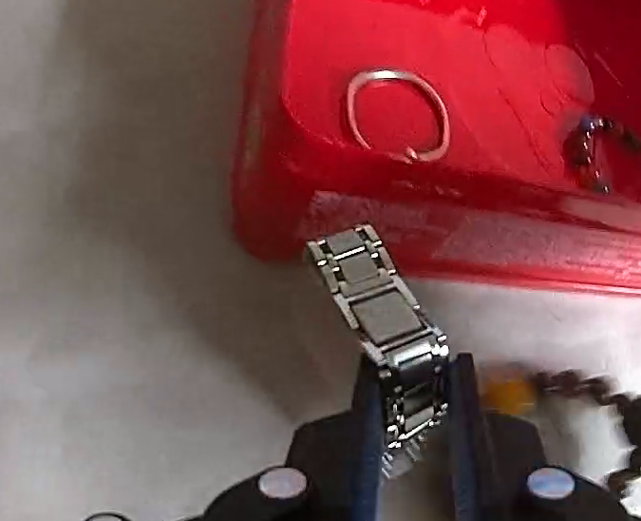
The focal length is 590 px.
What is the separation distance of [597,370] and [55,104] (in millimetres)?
229

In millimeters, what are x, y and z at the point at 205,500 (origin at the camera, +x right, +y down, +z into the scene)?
(-35, 68, 156)

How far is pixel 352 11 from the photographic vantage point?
24.9 centimetres

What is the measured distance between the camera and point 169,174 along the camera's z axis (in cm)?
19.2

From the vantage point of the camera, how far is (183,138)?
199 mm

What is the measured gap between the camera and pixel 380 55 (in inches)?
9.57

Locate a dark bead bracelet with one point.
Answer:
(617, 160)

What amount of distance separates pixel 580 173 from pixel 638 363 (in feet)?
0.304

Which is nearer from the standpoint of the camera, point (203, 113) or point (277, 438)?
point (277, 438)

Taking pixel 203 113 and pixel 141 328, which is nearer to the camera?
pixel 141 328

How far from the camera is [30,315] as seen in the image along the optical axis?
16.2cm

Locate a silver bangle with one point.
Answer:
(399, 116)

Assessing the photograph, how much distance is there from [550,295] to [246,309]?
119 millimetres

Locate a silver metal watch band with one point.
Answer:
(373,289)

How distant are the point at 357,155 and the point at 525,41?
7.74 inches

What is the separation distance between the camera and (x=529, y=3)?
29.6 cm

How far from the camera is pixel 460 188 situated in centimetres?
14.8

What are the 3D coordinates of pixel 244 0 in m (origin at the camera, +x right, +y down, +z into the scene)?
(-0.036, -0.110, 0.232)

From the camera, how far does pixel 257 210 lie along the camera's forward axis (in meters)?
0.170

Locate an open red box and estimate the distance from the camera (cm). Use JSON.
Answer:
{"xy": [507, 256], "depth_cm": 18.7}
